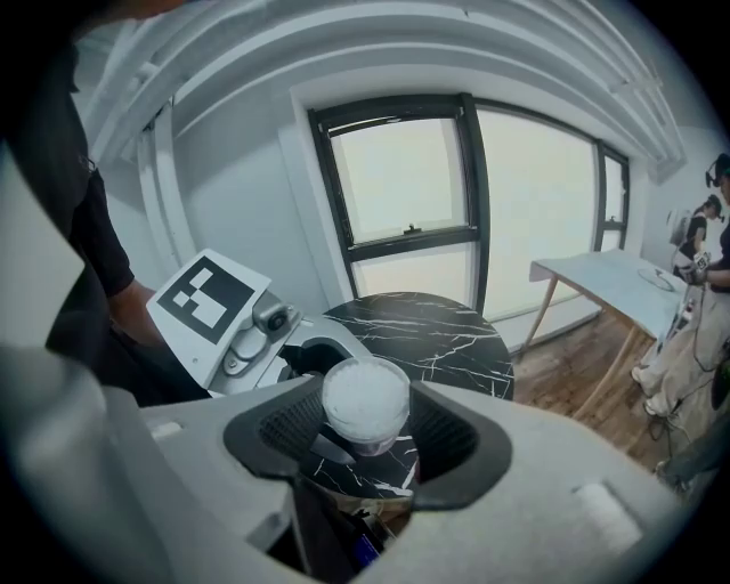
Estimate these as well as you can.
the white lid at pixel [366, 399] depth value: 9 cm.
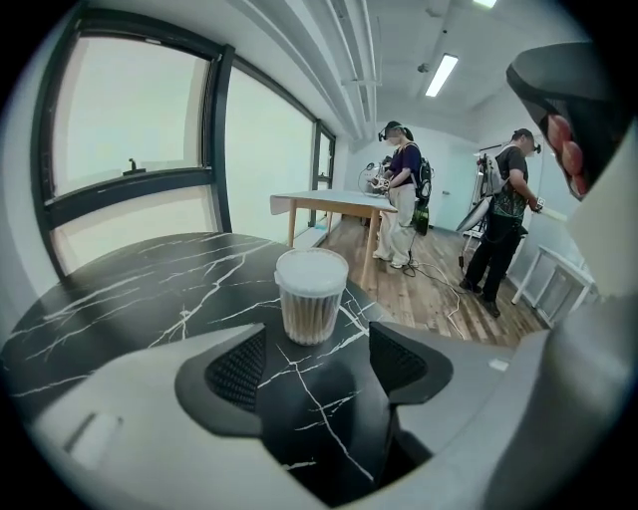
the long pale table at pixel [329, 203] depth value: 89 cm.
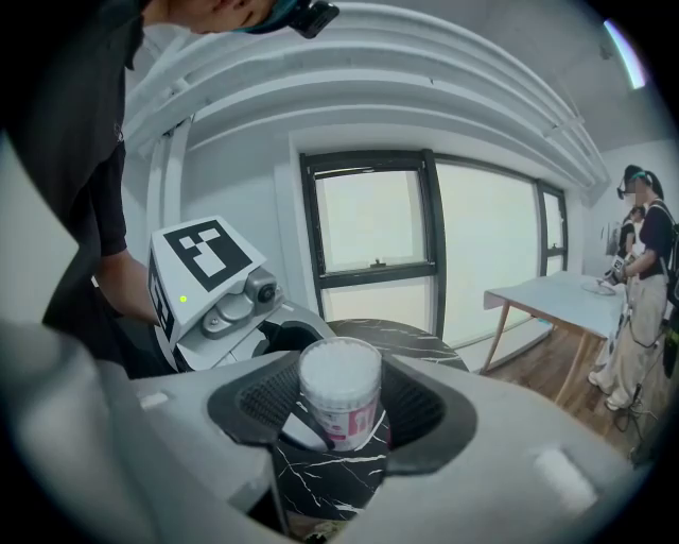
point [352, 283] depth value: 110 cm.
